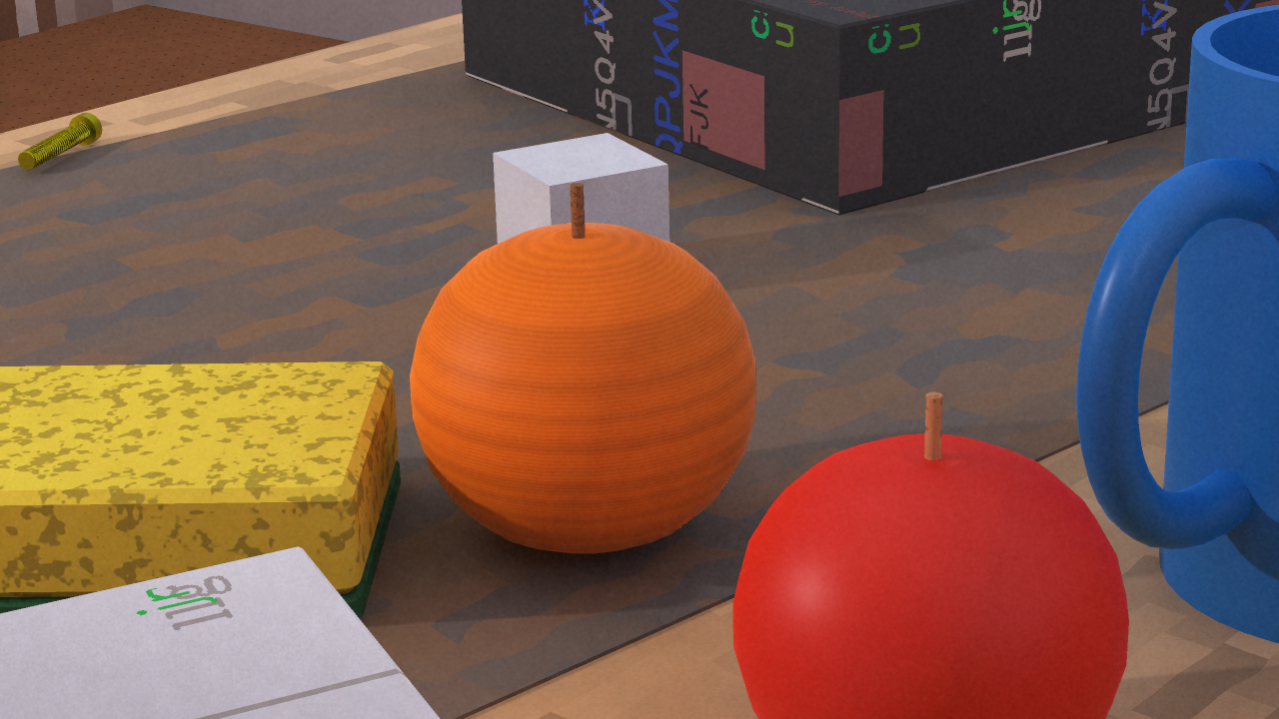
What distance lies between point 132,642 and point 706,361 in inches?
6.86

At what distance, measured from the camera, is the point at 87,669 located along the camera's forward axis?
0.265m

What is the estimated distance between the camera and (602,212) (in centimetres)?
57.1

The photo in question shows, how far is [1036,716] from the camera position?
0.341 metres

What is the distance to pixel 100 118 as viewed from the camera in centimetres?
74.9

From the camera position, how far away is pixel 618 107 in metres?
0.712

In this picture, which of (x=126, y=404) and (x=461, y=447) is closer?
(x=461, y=447)

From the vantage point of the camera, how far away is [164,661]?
26.6 cm

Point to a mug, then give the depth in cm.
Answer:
[1207,344], 41.0 cm

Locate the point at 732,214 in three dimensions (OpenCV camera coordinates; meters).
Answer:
(0.025, -0.040, 0.641)

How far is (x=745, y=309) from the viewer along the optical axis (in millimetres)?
573

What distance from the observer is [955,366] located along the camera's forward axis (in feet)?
1.756

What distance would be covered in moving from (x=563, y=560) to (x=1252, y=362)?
134mm

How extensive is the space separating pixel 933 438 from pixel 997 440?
0.481 feet

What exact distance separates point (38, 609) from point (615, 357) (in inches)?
6.21

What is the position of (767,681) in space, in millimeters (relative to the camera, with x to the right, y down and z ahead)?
(19, 48, 352)

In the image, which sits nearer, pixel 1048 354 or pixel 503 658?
pixel 503 658
